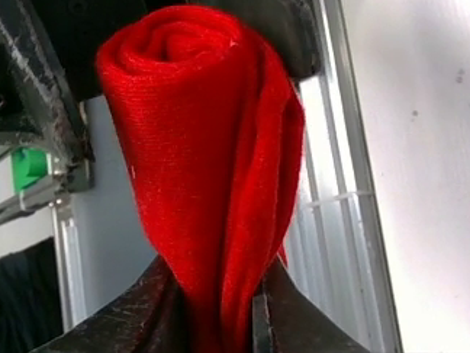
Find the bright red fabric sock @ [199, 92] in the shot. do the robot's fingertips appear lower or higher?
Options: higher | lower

lower

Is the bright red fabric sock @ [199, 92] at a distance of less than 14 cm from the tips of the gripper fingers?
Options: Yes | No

Yes

